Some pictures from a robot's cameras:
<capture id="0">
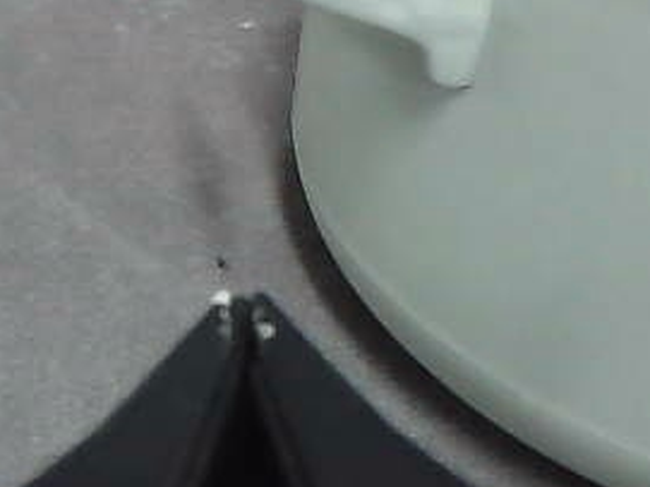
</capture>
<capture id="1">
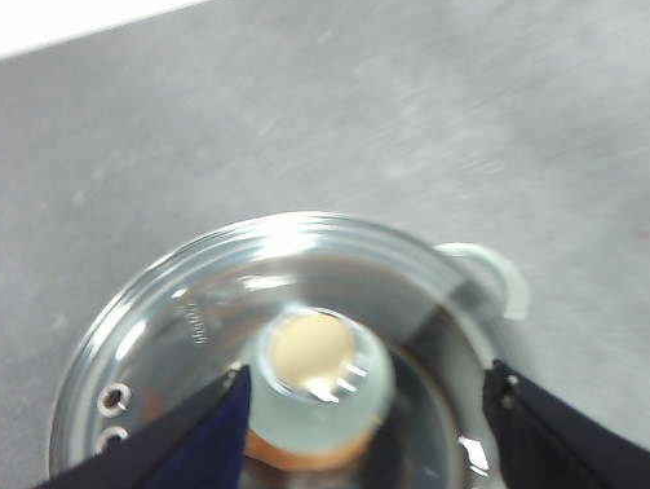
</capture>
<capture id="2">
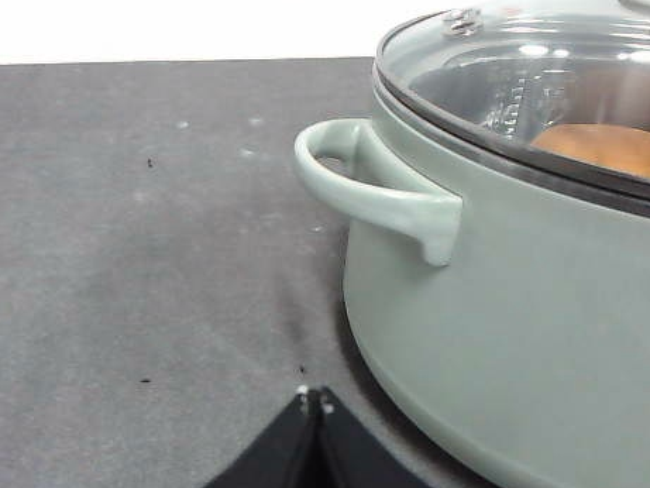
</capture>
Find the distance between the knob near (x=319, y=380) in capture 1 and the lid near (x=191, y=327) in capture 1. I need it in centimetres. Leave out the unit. 12.7
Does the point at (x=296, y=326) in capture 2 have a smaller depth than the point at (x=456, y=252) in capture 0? no
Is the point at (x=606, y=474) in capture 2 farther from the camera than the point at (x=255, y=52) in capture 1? no
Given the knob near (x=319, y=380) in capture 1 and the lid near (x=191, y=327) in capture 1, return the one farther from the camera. lid
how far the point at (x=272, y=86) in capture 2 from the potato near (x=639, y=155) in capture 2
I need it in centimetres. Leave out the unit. 44.9
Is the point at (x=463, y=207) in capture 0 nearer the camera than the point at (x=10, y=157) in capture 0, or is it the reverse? point at (x=463, y=207) in capture 0
